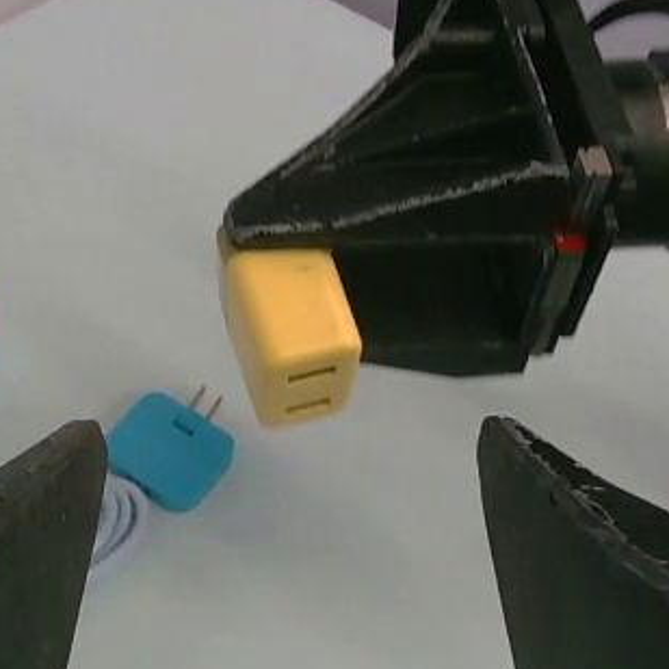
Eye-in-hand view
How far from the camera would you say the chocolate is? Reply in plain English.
I can't spot any chocolate.
